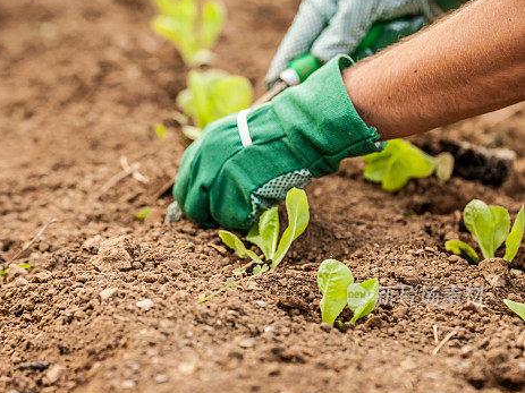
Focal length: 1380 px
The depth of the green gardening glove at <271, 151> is 132.5 centimetres.
